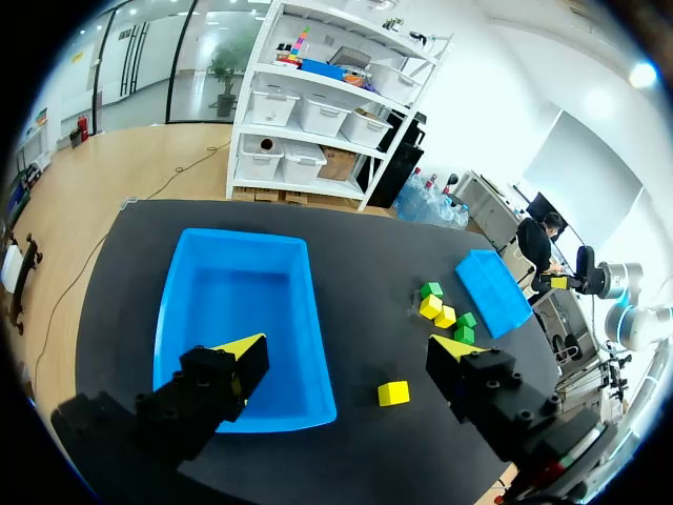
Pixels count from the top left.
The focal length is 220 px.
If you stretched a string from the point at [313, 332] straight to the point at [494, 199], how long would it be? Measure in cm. 342 cm
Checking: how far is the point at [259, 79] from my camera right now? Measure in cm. 117 cm
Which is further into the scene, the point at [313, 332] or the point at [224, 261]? the point at [224, 261]
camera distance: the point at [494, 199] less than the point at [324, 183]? no
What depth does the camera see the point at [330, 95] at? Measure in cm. 144 cm
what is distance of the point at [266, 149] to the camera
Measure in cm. 124 cm
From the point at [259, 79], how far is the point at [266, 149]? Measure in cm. 67 cm
